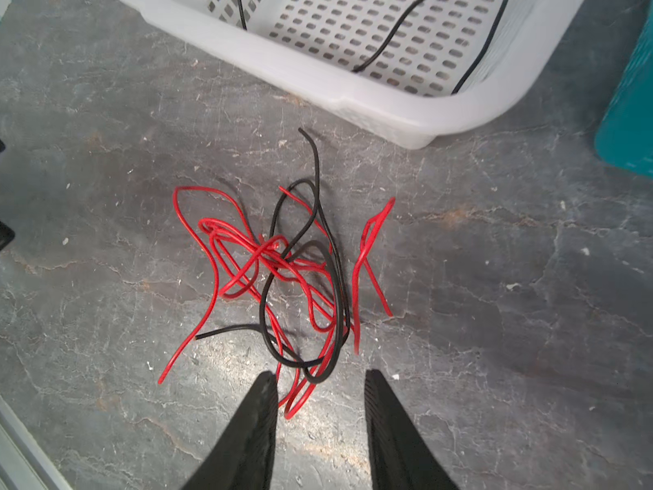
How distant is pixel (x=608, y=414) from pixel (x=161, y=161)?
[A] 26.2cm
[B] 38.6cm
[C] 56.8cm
[B] 38.6cm

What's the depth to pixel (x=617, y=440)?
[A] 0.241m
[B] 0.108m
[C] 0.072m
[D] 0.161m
[D] 0.161m

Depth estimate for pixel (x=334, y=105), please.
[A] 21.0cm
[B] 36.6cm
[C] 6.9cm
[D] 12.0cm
[D] 12.0cm

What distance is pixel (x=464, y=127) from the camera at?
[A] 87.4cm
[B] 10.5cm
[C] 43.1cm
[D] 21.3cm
[B] 10.5cm

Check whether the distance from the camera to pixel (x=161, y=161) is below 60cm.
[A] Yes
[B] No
[A] Yes

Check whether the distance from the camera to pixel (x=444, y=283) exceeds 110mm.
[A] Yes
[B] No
[A] Yes

